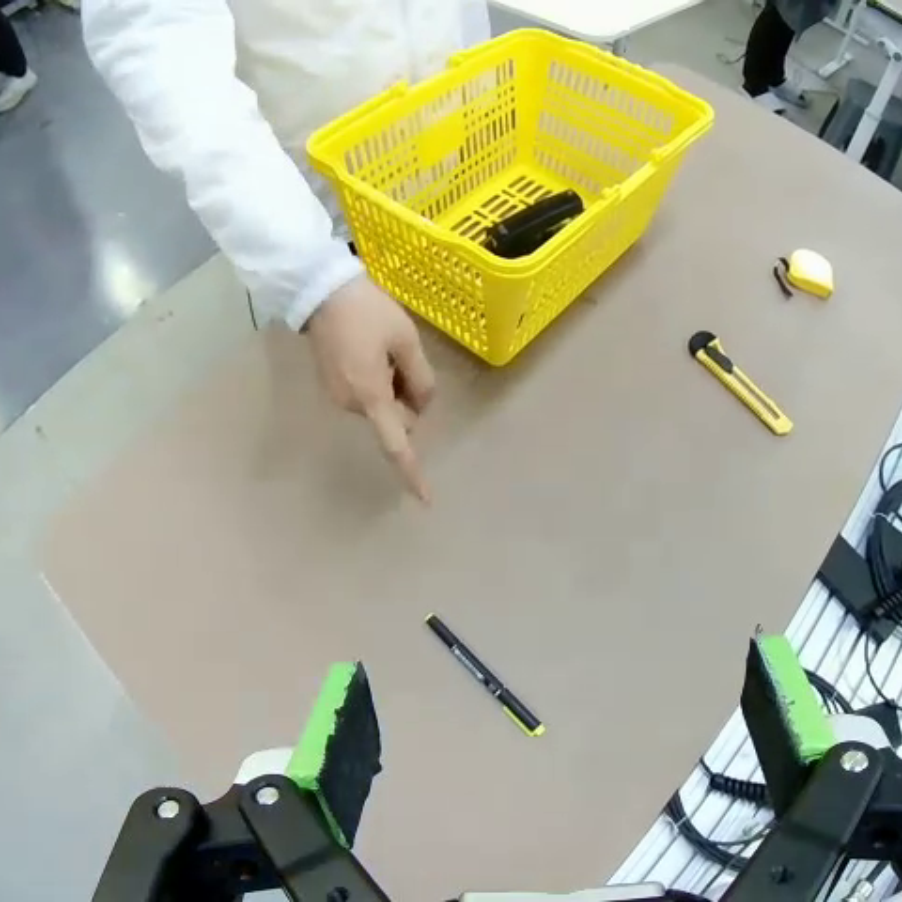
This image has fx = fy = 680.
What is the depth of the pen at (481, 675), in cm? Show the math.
Actual size ≈ 13.1 cm
Edge pixels: (427, 619), (539, 734)
Apparent size = sqrt((539 - 427)^2 + (734 - 619)^2) = 161 px
Depth = focal length * actual size / apparent size = 680 * 13.1 / 161 = 55.3 cm
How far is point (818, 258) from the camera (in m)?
0.769
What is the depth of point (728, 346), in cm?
71.7
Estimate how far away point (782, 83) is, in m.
2.505
